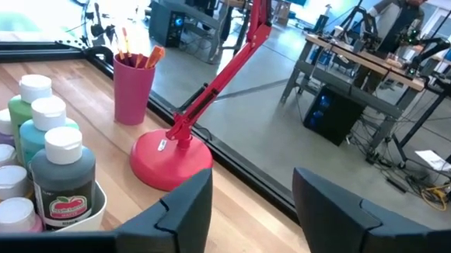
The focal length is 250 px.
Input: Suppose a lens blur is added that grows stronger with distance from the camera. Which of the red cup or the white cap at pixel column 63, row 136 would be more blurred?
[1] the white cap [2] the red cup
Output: 2
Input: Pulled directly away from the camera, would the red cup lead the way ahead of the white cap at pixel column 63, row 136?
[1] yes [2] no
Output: 1
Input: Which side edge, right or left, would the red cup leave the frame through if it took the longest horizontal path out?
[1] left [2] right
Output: 2
